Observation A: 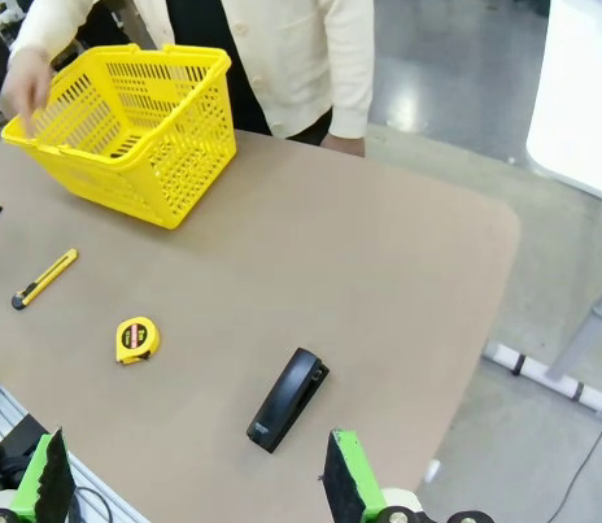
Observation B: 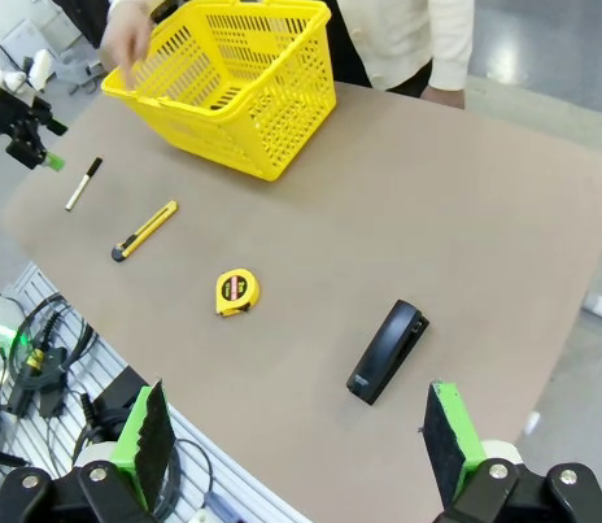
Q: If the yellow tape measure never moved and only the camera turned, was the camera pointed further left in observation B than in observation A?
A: Yes
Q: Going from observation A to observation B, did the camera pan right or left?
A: Left
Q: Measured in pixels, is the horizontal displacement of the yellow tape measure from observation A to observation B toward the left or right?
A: Right
